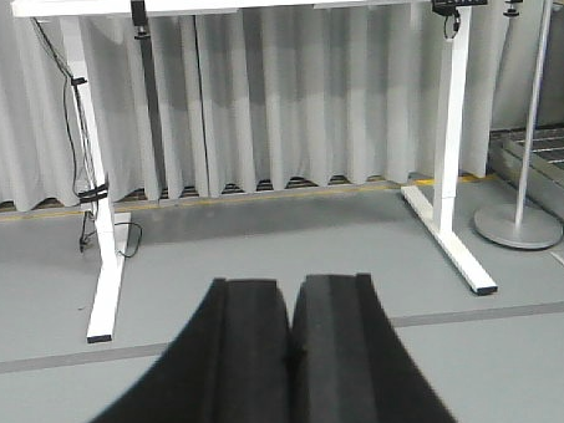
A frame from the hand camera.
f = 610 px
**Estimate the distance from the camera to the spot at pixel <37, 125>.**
2.09 metres, roughly.

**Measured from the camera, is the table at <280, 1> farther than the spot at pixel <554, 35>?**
no

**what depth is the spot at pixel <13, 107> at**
2.05 metres from the camera.

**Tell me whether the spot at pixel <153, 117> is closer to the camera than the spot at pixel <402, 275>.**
no

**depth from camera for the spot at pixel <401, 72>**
I'd estimate 2.14 metres.

